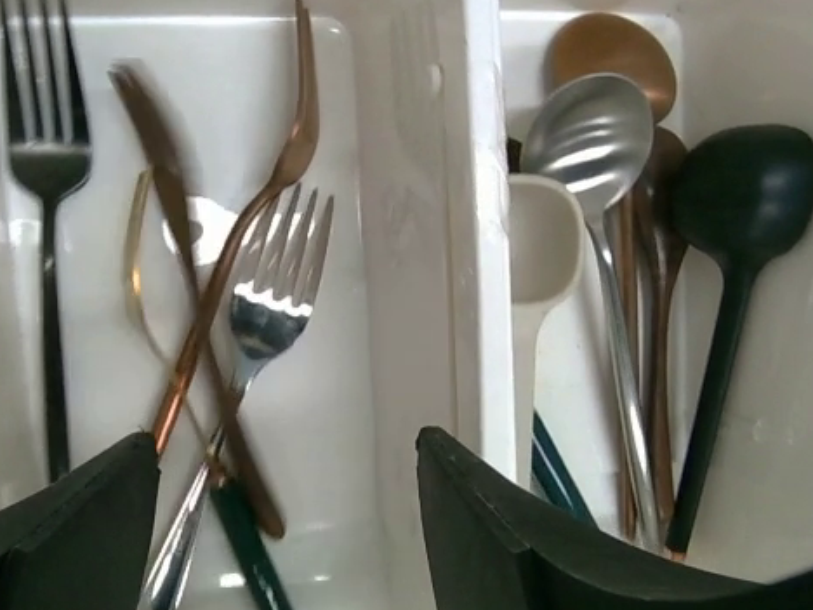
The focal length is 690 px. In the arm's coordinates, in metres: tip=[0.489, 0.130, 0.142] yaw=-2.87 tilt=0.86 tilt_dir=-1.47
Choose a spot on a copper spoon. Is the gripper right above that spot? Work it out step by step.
Copper spoon: at (598, 42)
Going straight down, the gripper lands at: (242, 404)
Error right in the picture ≈ 0.132 m
Error up in the picture ≈ 0.131 m
Picture right, in the arm's axes = (cos(yaw), sin(yaw)) = (cos(-2.87), sin(-2.87)) = (-0.963, -0.268)
Picture up, in the arm's axes = (-sin(yaw), cos(yaw)) = (0.268, -0.963)
Move = error right × picture right + error up × picture up = 0.132 × (-0.963, -0.268) + 0.131 × (0.268, -0.963) = (-0.092, -0.162) m
Goal = tip + move = (0.489, 0.130) + (-0.092, -0.162) = (0.397, -0.032) m
Length of the move = √((-0.092)² + (-0.162)²) = 0.186 m
Lined up (within 0.02 m)? 0.186 ≥ 0.02, so no
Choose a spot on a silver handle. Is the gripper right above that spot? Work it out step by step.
Silver handle: at (617, 329)
Going straight down, the gripper lands at: (242, 404)
Error right in the picture ≈ 0.147 m
Error up in the picture ≈ 0.025 m
Picture right, in the arm's axes = (cos(yaw), sin(yaw)) = (cos(-2.87), sin(-2.87)) = (-0.963, -0.268)
Picture up, in the arm's axes = (-sin(yaw), cos(yaw)) = (0.268, -0.963)
Move = error right × picture right + error up × picture up = 0.147 × (-0.963, -0.268) + 0.025 × (0.268, -0.963) = (-0.135, -0.063) m
Goal = tip + move = (0.489, 0.130) + (-0.135, -0.063) = (0.354, 0.067) m
Length of the move = √((-0.135)² + (-0.063)²) = 0.149 m
Lined up (within 0.02 m)? 0.149 ≥ 0.02, so no
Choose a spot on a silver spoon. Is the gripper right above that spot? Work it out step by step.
Silver spoon: at (591, 132)
Going straight down, the gripper lands at: (242, 404)
Error right in the picture ≈ 0.115 m
Error up in the picture ≈ 0.091 m
Picture right, in the arm's axes = (cos(yaw), sin(yaw)) = (cos(-2.87), sin(-2.87)) = (-0.963, -0.268)
Picture up, in the arm's axes = (-sin(yaw), cos(yaw)) = (0.268, -0.963)
Move = error right × picture right + error up × picture up = 0.115 × (-0.963, -0.268) + 0.091 × (0.268, -0.963) = (-0.086, -0.118) m
Goal = tip + move = (0.489, 0.130) + (-0.086, -0.118) = (0.403, 0.012) m
Length of the move = √((-0.086)² + (-0.118)²) = 0.146 m
Lined up (within 0.02 m)? 0.146 ≥ 0.02, so no
